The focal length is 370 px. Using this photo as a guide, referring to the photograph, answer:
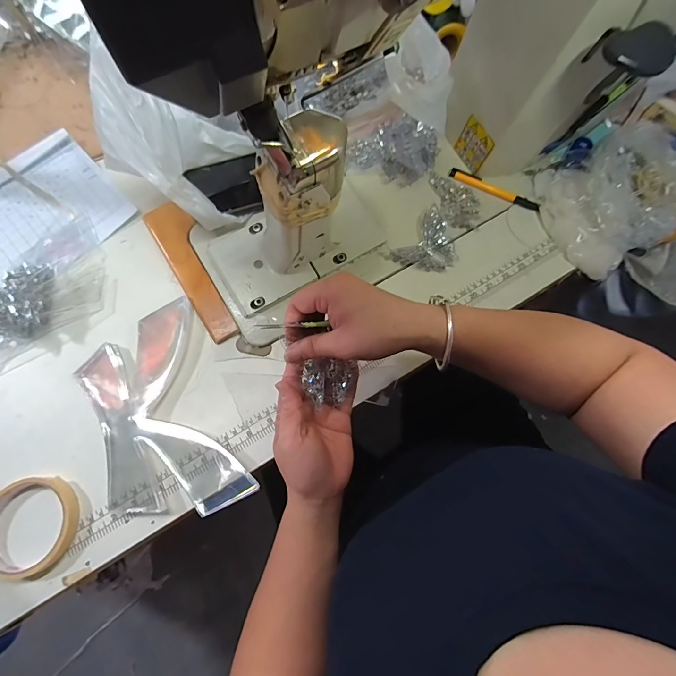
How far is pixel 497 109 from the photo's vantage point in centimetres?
40.8

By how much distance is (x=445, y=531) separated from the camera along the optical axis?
0.260 m

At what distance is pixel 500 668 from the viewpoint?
18.1cm

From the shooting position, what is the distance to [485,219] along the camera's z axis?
48.9 cm

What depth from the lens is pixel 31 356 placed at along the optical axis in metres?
0.425

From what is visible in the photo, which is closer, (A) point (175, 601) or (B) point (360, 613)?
(B) point (360, 613)

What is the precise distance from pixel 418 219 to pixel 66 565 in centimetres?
54.0

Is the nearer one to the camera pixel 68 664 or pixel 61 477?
pixel 61 477

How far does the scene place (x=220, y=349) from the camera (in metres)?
0.427

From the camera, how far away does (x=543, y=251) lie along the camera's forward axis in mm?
469

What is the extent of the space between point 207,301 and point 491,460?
1.127ft

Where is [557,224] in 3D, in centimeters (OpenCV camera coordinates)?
(28.0, -14.5, 46.6)

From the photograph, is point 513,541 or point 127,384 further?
point 127,384

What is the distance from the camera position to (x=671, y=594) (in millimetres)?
173

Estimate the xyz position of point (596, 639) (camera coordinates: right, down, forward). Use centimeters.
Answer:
(12.3, 14.4, 17.4)

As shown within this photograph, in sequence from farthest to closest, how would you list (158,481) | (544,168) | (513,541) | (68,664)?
(68,664) → (544,168) → (158,481) → (513,541)

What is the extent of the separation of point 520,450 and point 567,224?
0.321 metres

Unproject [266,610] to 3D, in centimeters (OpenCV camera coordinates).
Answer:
(-6.2, 23.5, 31.6)

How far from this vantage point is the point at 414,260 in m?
0.450

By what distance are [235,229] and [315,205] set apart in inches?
6.49

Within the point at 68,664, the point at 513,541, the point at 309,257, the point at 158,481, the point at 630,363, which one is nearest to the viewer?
the point at 513,541

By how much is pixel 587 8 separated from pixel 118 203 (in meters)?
0.540

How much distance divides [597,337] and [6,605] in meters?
0.581
